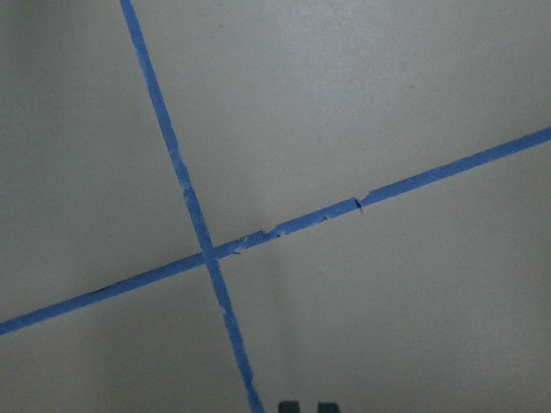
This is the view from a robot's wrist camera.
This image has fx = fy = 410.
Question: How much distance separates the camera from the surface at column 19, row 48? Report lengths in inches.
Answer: roughly 14.8 inches

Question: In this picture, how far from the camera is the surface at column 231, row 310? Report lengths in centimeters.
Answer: roughly 32.9 centimeters

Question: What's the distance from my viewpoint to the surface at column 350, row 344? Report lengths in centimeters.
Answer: roughly 31.8 centimeters

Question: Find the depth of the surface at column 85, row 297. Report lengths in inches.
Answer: roughly 13.4 inches

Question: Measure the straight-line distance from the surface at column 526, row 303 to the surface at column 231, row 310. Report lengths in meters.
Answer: roughly 0.224 meters

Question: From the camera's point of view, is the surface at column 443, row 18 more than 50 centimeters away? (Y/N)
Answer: N

